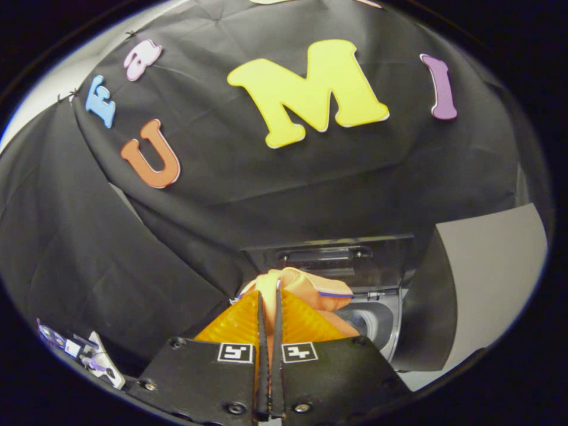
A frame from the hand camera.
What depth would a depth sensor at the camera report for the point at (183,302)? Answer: Approximately 94.7 cm.
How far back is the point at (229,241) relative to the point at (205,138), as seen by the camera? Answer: It's 34.2 cm deeper.
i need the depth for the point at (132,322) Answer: Looks like 62.5 cm.
